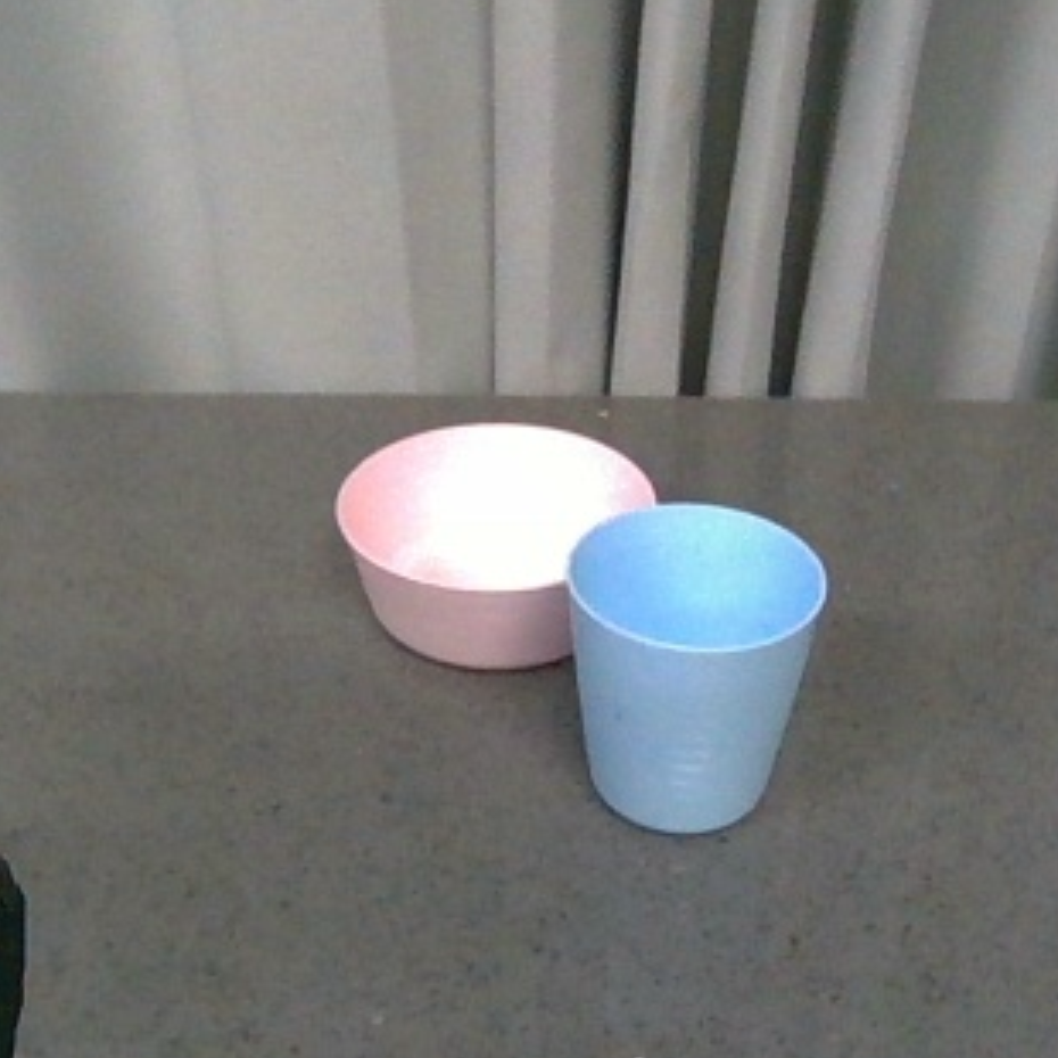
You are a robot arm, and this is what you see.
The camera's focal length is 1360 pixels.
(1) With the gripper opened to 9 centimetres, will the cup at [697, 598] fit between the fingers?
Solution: Yes.
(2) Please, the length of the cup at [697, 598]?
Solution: 10.2 centimetres.
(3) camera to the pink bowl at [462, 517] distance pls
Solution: 56.1 centimetres.
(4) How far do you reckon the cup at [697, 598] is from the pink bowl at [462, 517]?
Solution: 14.5 centimetres.
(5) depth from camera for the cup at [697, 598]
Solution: 44.2 centimetres.
